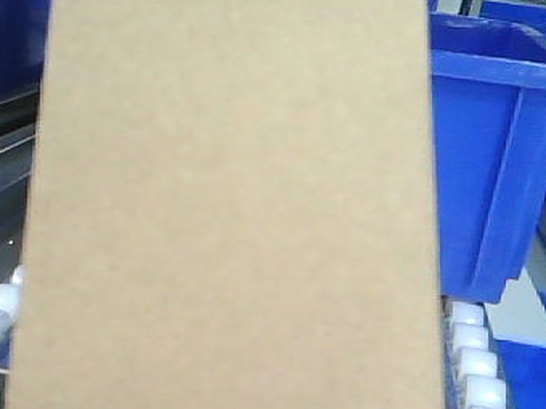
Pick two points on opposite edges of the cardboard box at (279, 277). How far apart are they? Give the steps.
True size ≈ 4.6 cm
Edge pixels: (26, 277), (437, 277)
Size in the image = 437 − 26 = 411 px
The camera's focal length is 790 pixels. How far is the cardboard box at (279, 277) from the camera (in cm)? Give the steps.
Depth = focal length × true size ÷ size in the image = 790 × 4.6 ÷ 411 = 8.8 cm
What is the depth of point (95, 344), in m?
0.087
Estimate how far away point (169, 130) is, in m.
0.091
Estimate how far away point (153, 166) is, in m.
0.090
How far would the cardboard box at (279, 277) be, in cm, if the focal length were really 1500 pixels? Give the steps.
Depth = focal length × true size ÷ size in the image = 1500 × 4.6 ÷ 411 = 16.8 cm
